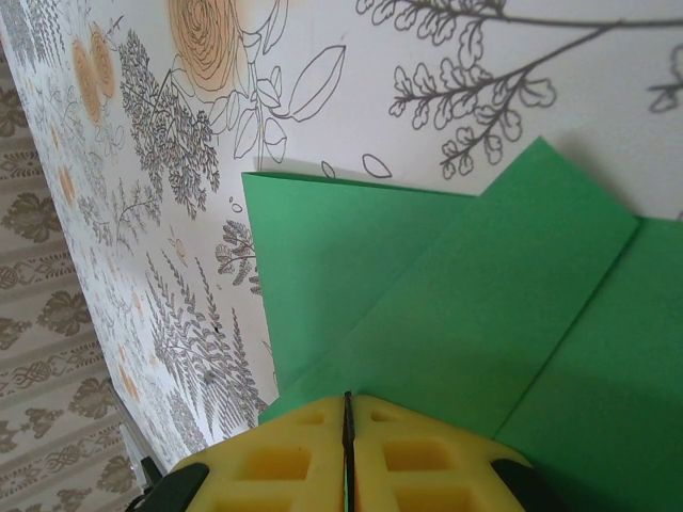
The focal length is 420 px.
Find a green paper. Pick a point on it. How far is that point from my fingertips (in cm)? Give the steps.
Where the fingertips would meet: pixel (349, 414), depth ≈ 9.3 cm
Green paper: pixel (461, 335), depth ≈ 6.5 cm
Ahead = object depth − fingertip depth = 6.5 − 9.3 = -2.8 cm
Right of the fingertips ≈ 1.7 cm
Down from the fingertips ≈ -2.3 cm
Distance = √(ahead² + right² + down²) = √((-2.8)² + 1.7² + (-2.3)²) = 4.0 cm
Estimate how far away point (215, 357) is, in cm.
17.2
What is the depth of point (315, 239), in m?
0.088
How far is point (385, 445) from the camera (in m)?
0.069
